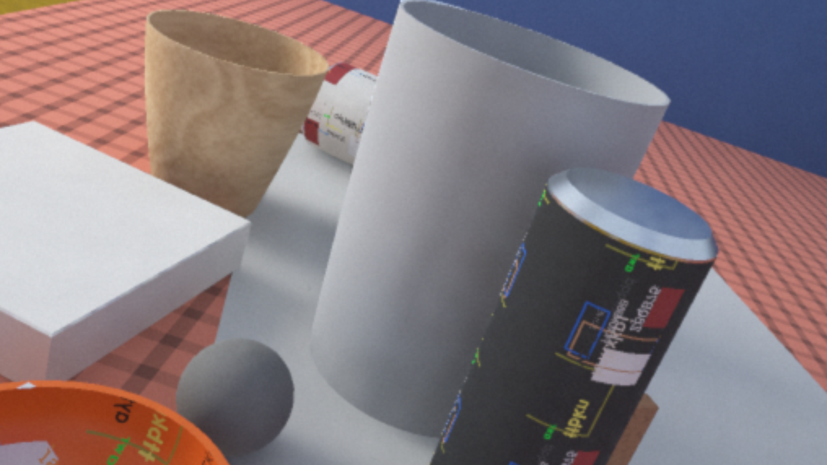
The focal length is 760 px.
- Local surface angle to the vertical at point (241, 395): 40°
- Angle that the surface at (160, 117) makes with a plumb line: 12°
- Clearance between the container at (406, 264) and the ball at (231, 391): 3.6 cm
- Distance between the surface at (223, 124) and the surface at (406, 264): 14.9 cm
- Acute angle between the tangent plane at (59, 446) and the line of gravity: 41°
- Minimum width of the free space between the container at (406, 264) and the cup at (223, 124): 6.7 cm
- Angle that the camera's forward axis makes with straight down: 66°
